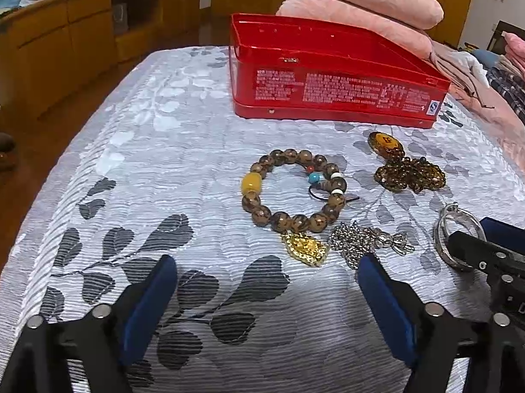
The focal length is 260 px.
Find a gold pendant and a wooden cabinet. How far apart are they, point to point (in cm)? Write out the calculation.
Gold pendant: pixel (304, 248), depth ~ 14.2 cm
Wooden cabinet: pixel (66, 30), depth ~ 94.8 cm
Difference across the image ~ 144.5 cm
Depth difference = 94.8 - 14.2 = 80.6 cm
Total distance = sqrt(difference across the image**2 + depth difference**2) = sqrt(144.5**2 + 80.6**2) = 165.5 cm
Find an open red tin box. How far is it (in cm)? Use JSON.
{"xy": [336, 86], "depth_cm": 22.7}
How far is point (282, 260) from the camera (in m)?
0.140
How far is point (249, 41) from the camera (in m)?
0.384
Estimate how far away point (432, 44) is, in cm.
84.7
